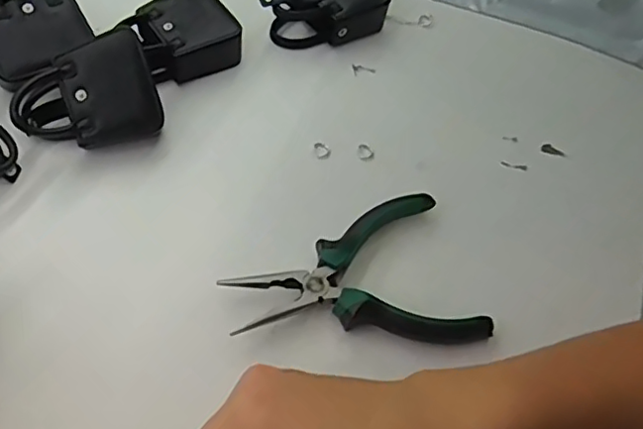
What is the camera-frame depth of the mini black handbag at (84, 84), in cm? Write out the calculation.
Opposite edges: (11, 121), (152, 74)
Actual span parallel to the image plane ≈ 10.4 cm
Apparent span = √((152 - 11)² + (121 - 74)²) = 149 px
Focal length ≈ 600 px
Distance from the camera = focal length × actual span / apparent span = 600 × 10.4 / 149 = 41.9 cm
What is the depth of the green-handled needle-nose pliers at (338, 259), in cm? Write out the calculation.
Opposite edges: (229, 332), (493, 331)
Actual span parallel to the image plane ≈ 16.2 cm
Apparent span = √((493 - 229)² + (332 - 331)²) = 264 px
Distance from the camera = focal length × actual span / apparent span = 600 × 16.2 / 264 = 36.8 cm
